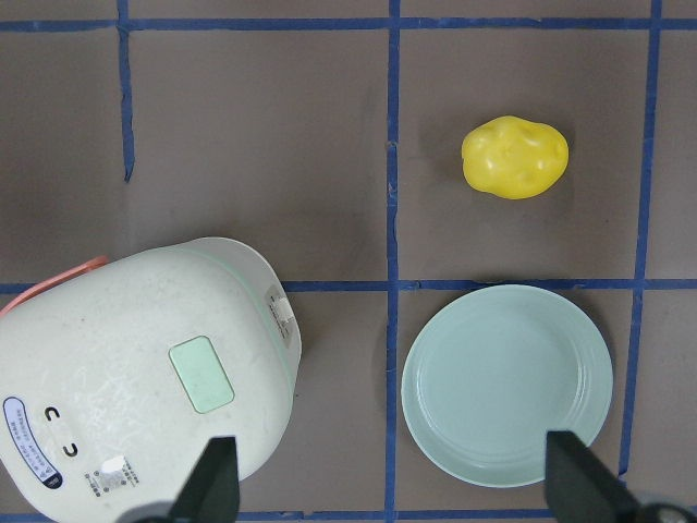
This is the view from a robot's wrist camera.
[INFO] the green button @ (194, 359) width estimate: 0.026 m
